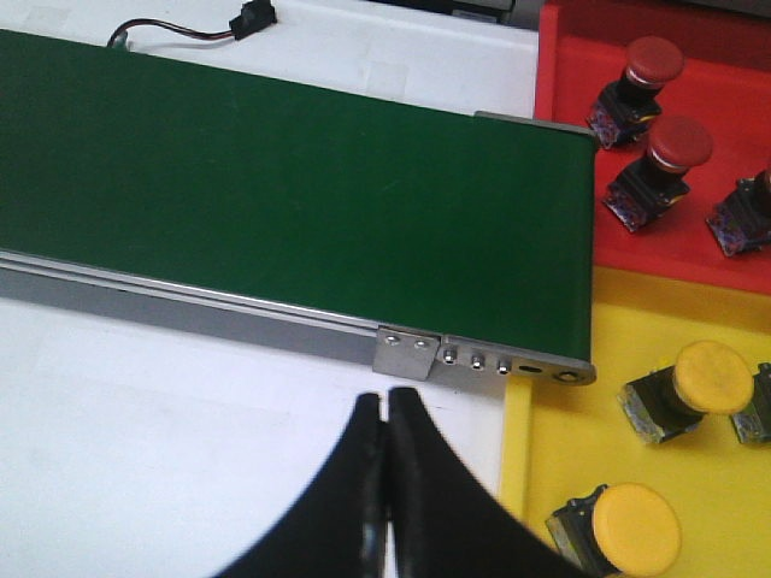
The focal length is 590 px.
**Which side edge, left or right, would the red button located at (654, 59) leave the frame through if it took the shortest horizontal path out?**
Right.

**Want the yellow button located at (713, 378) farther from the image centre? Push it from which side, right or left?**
Left.

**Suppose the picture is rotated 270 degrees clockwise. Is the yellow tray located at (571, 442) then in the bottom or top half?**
Top.

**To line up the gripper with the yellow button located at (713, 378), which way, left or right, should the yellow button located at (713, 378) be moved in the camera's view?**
Left.

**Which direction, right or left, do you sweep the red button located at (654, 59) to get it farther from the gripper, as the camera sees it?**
Right.

